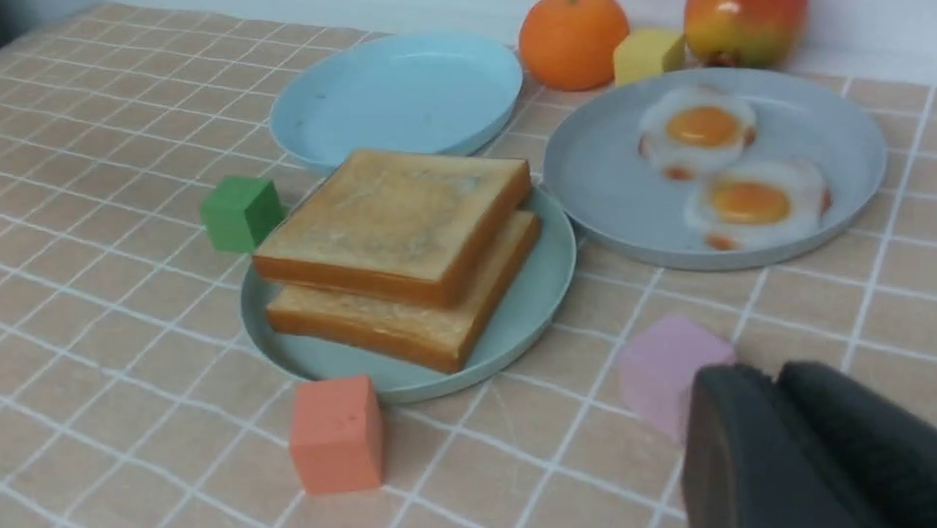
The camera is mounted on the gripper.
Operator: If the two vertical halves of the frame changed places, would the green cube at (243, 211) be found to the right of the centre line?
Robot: yes
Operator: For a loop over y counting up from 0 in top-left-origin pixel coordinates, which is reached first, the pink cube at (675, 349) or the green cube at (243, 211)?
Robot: the green cube
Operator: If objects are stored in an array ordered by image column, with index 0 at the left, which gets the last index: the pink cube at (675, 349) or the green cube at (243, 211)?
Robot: the pink cube
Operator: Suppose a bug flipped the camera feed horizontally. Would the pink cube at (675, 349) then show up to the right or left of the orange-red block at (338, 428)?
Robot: left
